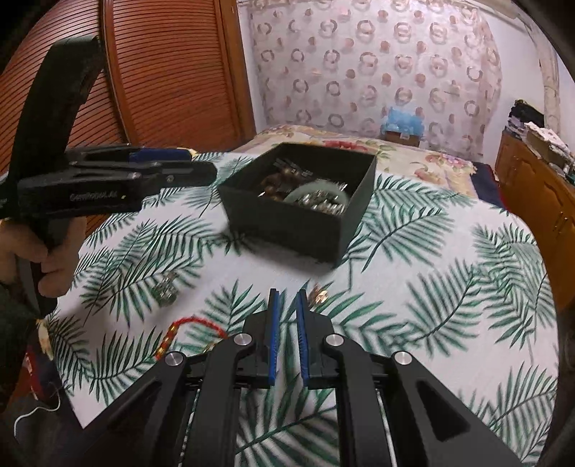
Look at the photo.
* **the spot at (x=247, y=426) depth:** 4.1 inches
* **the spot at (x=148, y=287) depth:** 7.7 inches
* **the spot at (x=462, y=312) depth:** 5.3 inches
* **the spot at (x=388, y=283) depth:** 6.7 inches
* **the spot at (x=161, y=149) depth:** 6.5 inches
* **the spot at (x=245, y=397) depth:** 4.7 inches
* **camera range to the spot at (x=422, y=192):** 10.1 inches
